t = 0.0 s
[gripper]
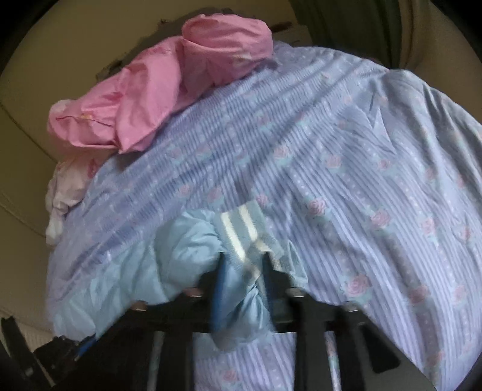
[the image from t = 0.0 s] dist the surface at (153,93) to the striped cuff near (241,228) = 398 mm
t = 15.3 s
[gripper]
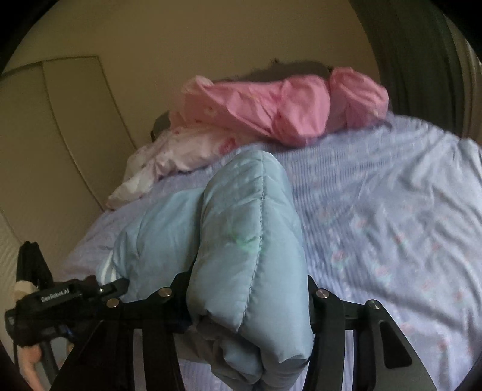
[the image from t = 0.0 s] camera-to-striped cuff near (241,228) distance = 147 mm
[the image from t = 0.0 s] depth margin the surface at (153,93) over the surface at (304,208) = 148 mm
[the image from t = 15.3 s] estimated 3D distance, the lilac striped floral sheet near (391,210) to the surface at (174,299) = 320 mm
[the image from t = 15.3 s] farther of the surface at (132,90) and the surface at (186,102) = the surface at (132,90)
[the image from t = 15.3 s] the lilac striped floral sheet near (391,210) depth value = 234 mm
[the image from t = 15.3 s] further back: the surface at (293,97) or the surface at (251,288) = the surface at (293,97)
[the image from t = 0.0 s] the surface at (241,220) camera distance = 152 mm
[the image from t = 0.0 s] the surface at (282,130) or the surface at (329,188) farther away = the surface at (282,130)
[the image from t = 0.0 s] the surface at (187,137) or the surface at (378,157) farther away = the surface at (187,137)
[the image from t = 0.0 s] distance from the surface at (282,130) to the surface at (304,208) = 124 mm
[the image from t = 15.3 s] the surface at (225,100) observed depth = 499 mm
